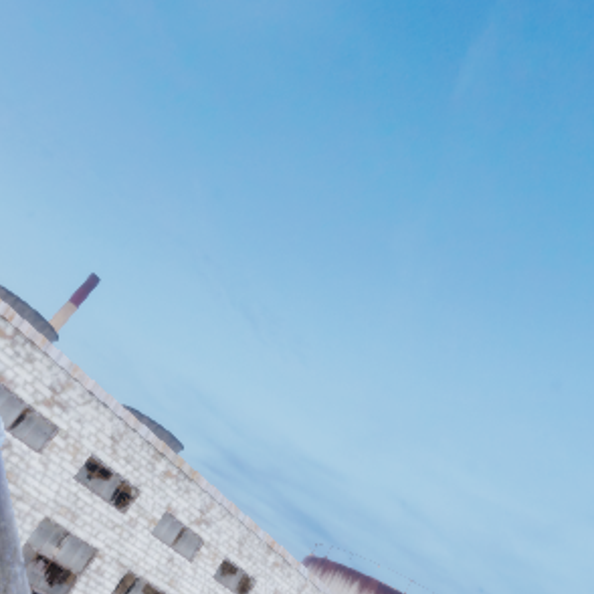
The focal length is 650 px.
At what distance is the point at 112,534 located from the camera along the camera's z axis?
2404cm

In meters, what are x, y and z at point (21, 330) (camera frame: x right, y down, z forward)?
(-8.63, 1.18, 20.72)

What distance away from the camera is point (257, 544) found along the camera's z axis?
2994 centimetres

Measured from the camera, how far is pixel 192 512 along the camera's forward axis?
2687cm

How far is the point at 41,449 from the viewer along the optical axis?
862 inches

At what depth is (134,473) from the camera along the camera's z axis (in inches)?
968

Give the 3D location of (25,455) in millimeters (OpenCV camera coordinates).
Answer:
(-8888, 5352, 21395)

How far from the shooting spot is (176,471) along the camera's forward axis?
85.5 ft

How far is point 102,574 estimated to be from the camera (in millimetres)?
23843

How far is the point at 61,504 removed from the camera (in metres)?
22.5

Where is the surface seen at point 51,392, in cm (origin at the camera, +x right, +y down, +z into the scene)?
(-819, 336, 2192)

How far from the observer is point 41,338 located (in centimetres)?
2130
